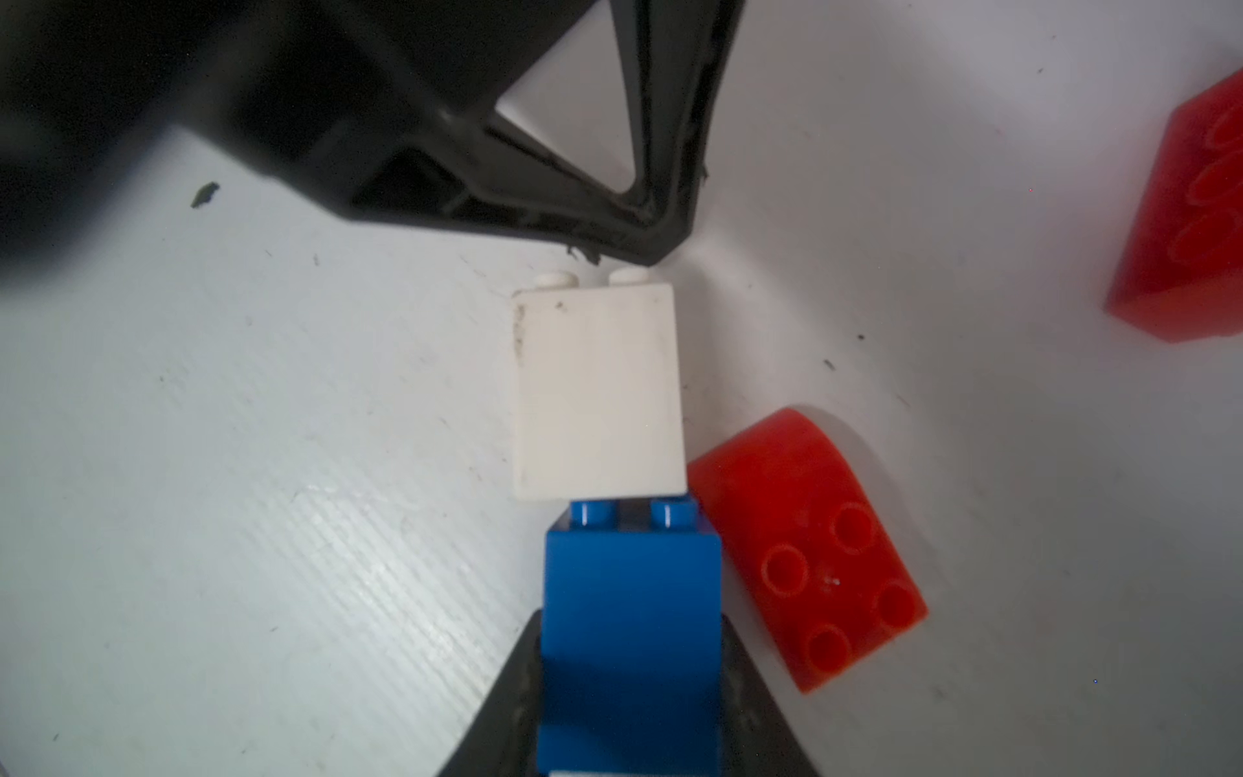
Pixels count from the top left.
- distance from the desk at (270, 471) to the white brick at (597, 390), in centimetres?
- Approximately 8.9 centimetres
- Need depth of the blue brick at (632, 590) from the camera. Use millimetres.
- Approximately 81 millimetres
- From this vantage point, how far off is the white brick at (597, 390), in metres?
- Approximately 0.089 metres
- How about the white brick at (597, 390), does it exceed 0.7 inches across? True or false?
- True
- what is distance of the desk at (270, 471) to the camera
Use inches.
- Approximately 4.3 inches
